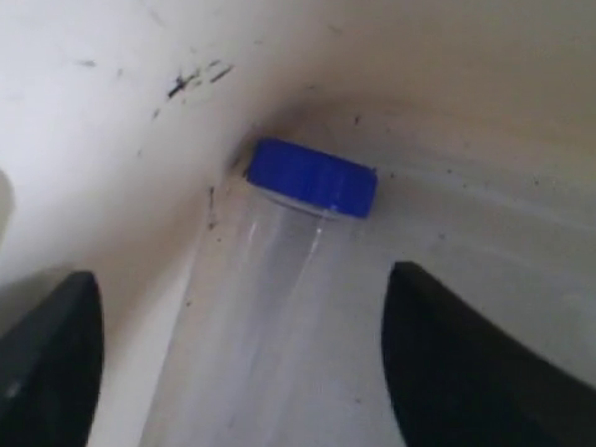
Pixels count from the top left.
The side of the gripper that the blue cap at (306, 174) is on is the right.
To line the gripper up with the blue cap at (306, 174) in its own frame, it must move 1.2 centimeters up.
